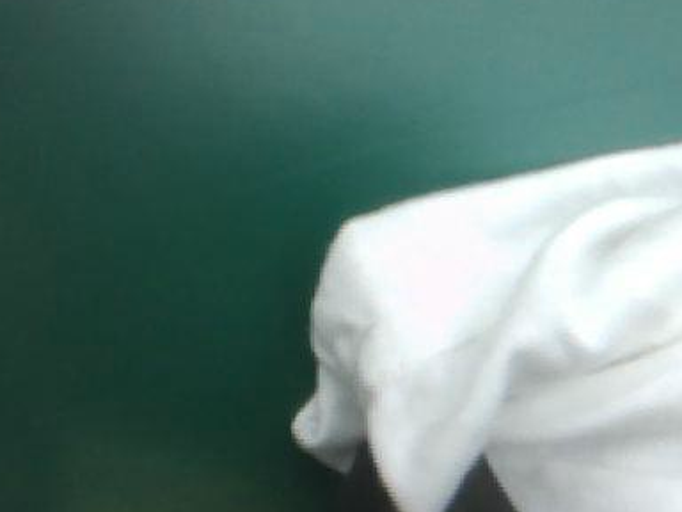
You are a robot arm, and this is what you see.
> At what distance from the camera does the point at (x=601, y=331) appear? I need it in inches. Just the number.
4.4
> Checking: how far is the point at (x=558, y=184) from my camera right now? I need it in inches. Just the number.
4.7
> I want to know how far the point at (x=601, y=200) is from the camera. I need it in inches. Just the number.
4.8
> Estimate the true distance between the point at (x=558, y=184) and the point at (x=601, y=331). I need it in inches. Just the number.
0.9
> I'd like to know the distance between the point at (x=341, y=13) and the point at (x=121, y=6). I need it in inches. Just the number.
1.1
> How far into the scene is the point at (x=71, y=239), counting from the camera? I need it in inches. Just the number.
4.9
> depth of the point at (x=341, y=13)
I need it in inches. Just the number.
4.7
